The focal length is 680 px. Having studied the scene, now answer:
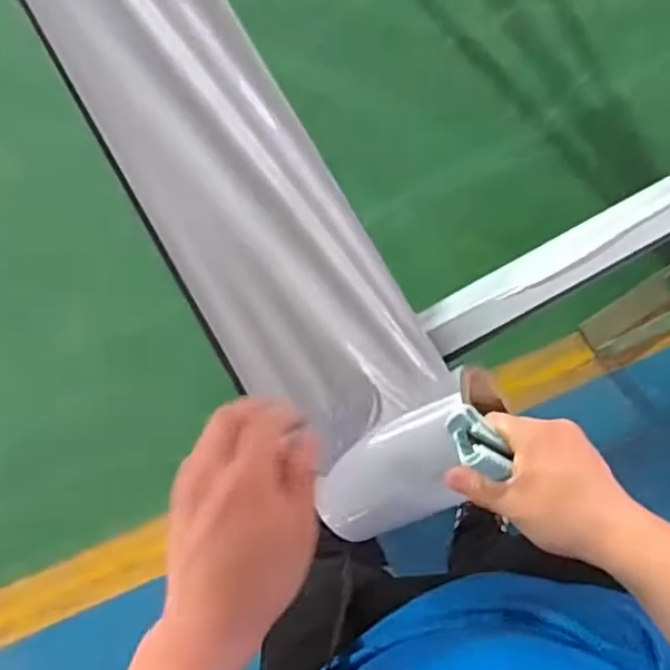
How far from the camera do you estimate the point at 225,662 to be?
384 mm

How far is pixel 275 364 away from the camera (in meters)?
0.539

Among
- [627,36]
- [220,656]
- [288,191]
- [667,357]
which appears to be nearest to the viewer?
[220,656]

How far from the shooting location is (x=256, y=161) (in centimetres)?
53.5

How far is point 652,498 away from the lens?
1417 mm

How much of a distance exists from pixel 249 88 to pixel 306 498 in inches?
11.77

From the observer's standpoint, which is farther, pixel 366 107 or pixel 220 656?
pixel 366 107

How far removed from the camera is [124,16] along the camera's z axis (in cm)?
55.4

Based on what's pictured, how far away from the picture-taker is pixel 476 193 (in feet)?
5.010

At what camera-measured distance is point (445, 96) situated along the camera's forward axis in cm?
152.9

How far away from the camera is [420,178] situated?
156.8 centimetres

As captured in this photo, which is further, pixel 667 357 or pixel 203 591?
pixel 667 357

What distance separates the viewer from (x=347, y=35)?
1.550 metres

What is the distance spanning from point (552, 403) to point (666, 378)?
0.260 m

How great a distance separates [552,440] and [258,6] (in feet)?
4.508

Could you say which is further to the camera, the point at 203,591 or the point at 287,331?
the point at 287,331

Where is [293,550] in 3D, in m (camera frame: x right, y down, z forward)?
(-0.021, 0.124, 0.404)

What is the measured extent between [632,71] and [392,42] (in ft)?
1.917

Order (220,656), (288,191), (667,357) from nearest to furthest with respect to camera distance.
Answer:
(220,656)
(288,191)
(667,357)

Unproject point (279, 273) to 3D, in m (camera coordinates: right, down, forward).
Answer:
(-0.036, -0.046, 0.537)

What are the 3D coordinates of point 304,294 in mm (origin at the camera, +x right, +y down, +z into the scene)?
(-18, -30, 532)

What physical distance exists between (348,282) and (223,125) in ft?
0.489

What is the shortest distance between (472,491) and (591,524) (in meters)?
0.085
